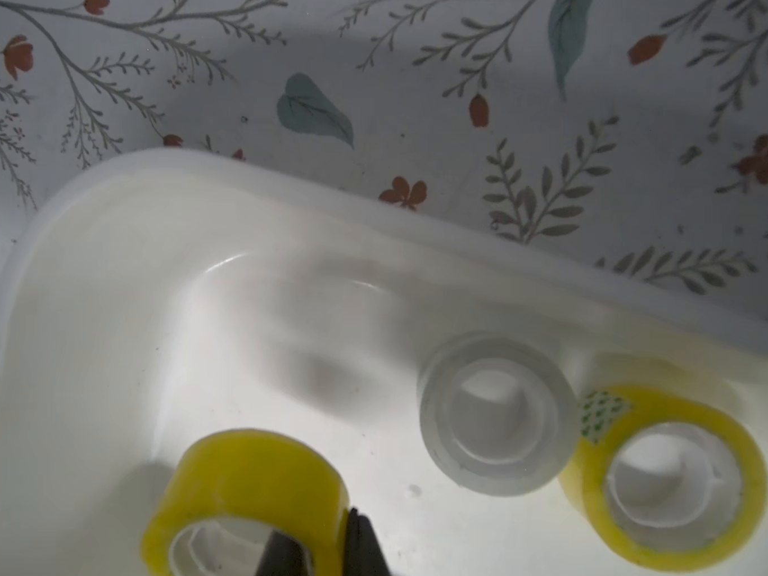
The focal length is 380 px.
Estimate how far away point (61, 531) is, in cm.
13.1
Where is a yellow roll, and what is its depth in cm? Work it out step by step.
Location: (248, 486)
Endpoints: (150, 520), (343, 535)
Apparent span = sqrt((343 - 150)**2 + (535 - 520)**2) = 194 px
Actual span ~ 4.4 cm
Depth = focal length * actual span / apparent span = 380 * 4.4 / 194 = 8.6 cm
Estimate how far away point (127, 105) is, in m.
0.151
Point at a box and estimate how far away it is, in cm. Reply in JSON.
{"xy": [84, 235], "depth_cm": 9.3}
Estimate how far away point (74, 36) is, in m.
0.152
